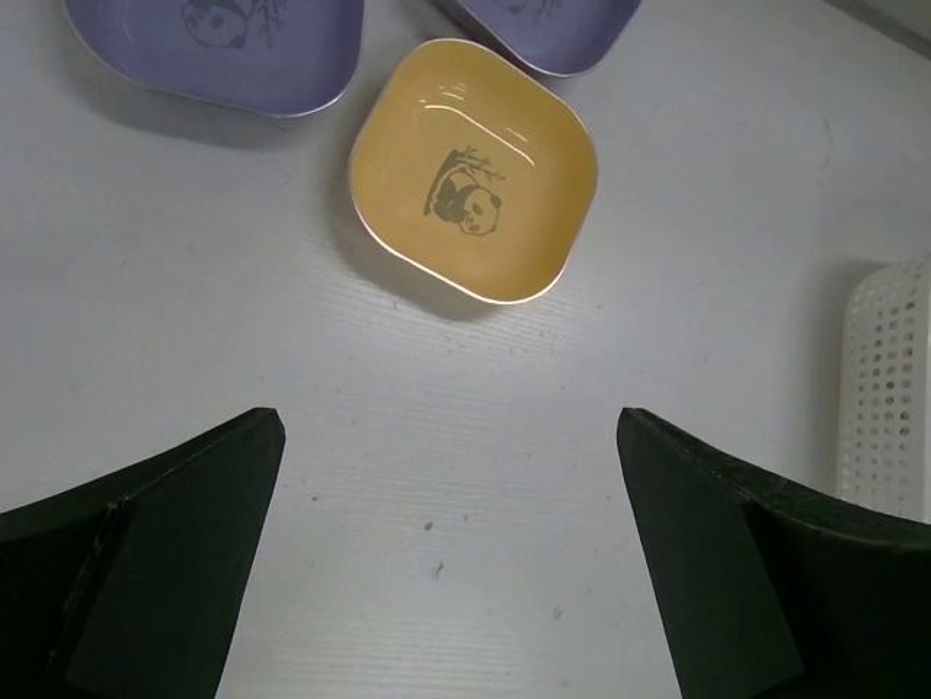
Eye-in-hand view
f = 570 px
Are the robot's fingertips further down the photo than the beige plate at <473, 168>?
yes

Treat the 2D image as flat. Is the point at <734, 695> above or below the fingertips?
below

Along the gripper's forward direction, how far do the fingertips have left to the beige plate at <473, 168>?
about 9.5 in

